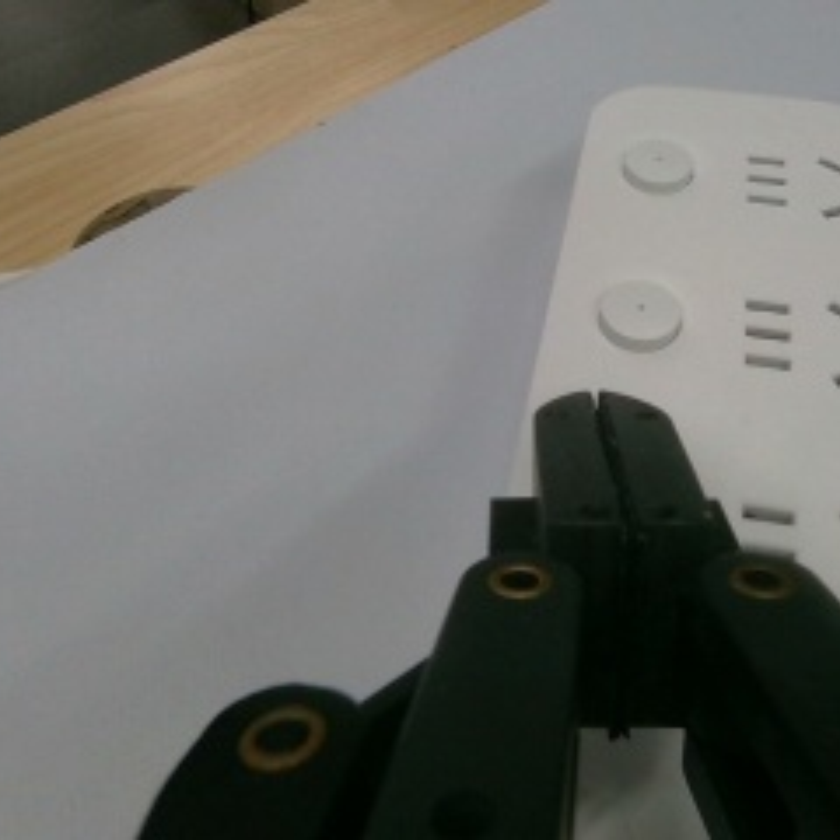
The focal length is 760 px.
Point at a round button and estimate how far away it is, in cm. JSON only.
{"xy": [638, 306], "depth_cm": 13.2}
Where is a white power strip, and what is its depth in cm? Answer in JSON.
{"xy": [736, 306], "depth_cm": 13.4}
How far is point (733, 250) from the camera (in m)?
0.142
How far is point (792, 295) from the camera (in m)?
0.135
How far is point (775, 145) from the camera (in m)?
0.159
